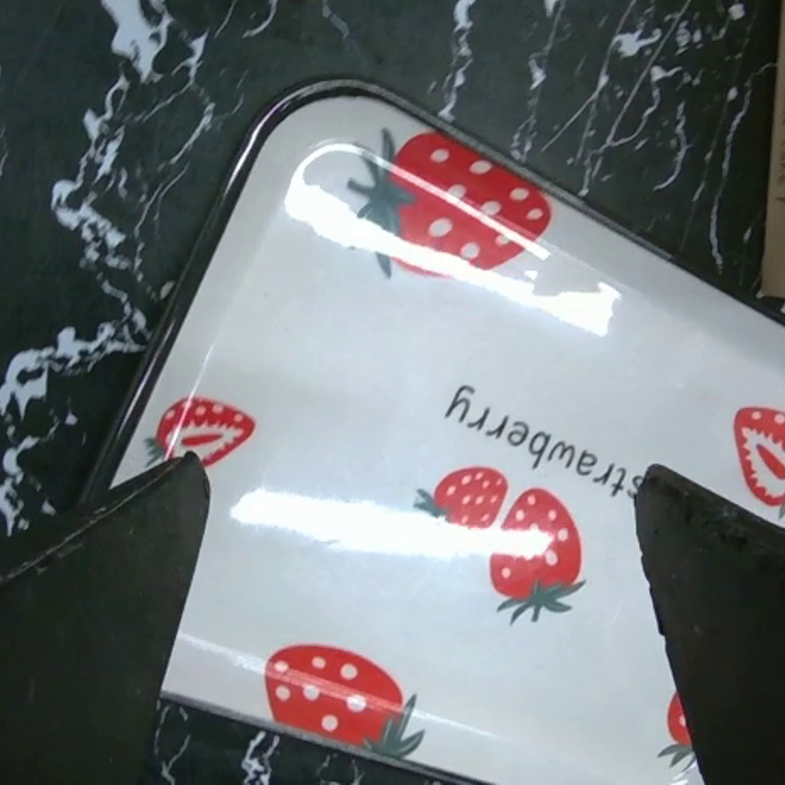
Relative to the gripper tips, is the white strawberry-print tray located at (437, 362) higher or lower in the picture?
Higher.

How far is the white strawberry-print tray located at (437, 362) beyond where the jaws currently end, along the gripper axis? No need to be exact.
13 centimeters forward.

